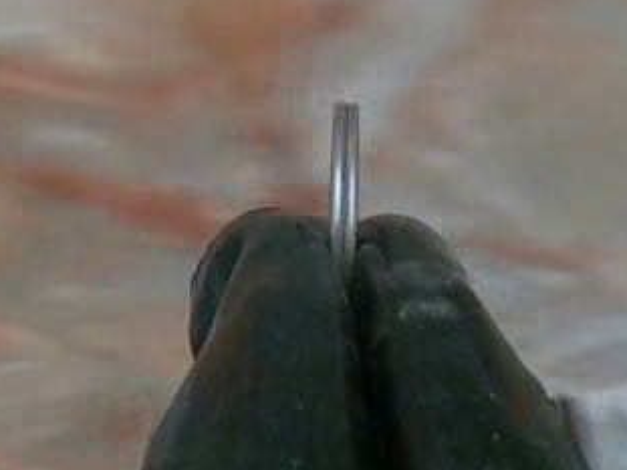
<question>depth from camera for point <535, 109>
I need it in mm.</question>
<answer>The distance from the camera to point <535, 109> is 319 mm.</answer>
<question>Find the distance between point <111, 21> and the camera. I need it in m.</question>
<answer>Point <111, 21> lies at roughly 0.231 m from the camera.</answer>
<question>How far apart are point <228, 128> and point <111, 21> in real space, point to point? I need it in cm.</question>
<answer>The distance from point <228, 128> to point <111, 21> is 6.7 cm.</answer>
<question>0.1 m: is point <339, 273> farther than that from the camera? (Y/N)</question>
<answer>N.</answer>
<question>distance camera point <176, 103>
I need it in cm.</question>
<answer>From the viewpoint of this photo, point <176, 103> is 26.9 cm away.</answer>
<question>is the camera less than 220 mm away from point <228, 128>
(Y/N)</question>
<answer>N.</answer>
